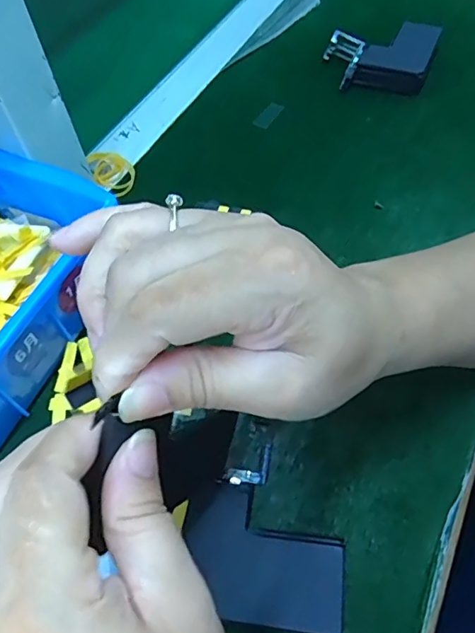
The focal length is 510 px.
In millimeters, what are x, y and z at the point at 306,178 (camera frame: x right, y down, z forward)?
(53, -108, 389)

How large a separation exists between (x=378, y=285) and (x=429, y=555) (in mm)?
137

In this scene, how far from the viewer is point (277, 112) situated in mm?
439

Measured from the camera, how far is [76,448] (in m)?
0.151

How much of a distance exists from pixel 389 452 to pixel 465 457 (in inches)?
1.55

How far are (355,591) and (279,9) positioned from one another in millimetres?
542

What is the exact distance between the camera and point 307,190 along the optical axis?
379 mm

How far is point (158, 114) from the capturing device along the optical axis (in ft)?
1.448

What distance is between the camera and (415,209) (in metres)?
0.362

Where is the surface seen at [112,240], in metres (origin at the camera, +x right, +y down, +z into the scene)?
(-0.041, -0.025, 0.166)

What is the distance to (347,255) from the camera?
1.139 ft

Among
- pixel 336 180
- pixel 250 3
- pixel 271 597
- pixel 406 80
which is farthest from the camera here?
pixel 250 3

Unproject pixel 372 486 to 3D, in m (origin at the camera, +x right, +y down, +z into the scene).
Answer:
(0.069, 0.086, 0.261)

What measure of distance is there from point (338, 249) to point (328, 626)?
0.223m

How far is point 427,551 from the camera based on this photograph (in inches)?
9.54

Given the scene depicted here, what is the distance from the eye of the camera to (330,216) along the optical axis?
36.4 centimetres

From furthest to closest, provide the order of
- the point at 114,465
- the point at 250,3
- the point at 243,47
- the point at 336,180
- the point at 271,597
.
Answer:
the point at 250,3, the point at 243,47, the point at 336,180, the point at 271,597, the point at 114,465

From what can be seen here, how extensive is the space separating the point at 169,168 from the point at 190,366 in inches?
11.06

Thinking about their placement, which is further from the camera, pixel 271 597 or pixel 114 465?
pixel 271 597

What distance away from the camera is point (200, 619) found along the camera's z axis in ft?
0.468

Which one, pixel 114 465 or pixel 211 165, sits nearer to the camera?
pixel 114 465

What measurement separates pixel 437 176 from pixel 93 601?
362mm

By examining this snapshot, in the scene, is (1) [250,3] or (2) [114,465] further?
(1) [250,3]
